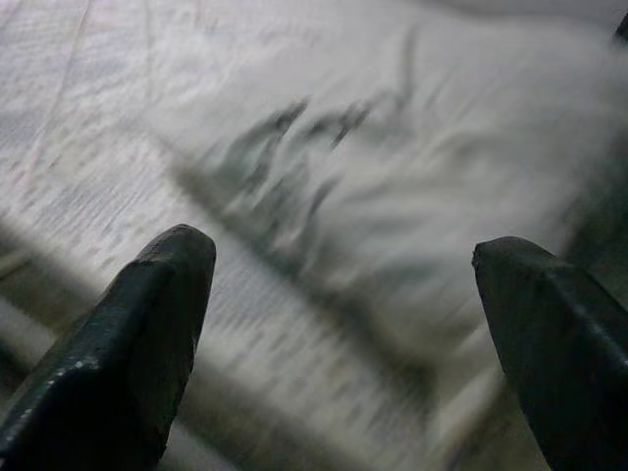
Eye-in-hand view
**Which of these two is further from the camera: pixel (x=337, y=100), pixel (x=79, y=108)?**
pixel (x=79, y=108)

**Quick check: how far is pixel (x=290, y=125) from pixel (x=24, y=139)? I need it in centimetres. Just the number.**
31.6

**What is the distance between pixel (x=422, y=135) and pixel (x=151, y=211), measured point to point? I need it in centimetres. Just the number.**
24.8

**Work out how far pixel (x=92, y=176) is from the camera's viewpoint. I need it in centimetres. Just the number.**
38.8

